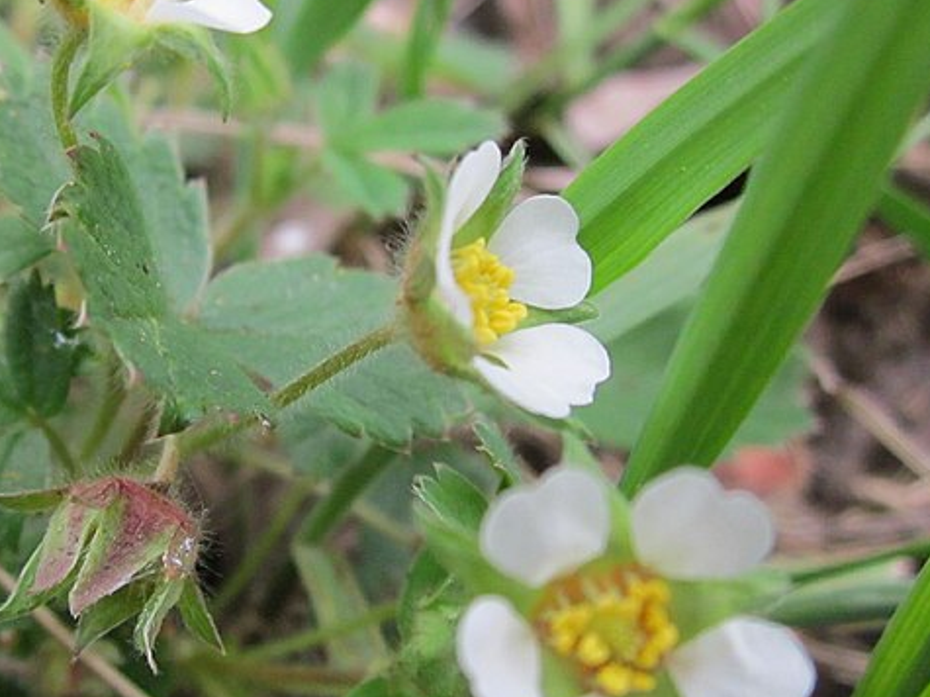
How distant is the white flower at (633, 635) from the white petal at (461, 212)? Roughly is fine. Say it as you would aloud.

Two centimetres.

